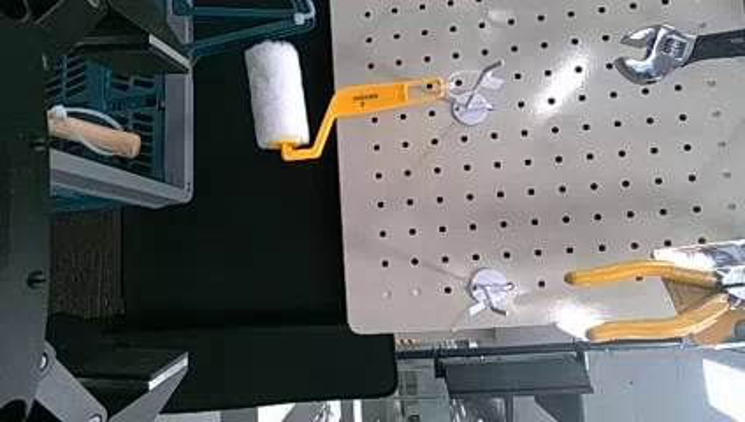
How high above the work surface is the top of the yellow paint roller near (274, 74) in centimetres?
12 cm.
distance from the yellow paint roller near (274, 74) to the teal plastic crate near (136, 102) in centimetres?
13 cm.
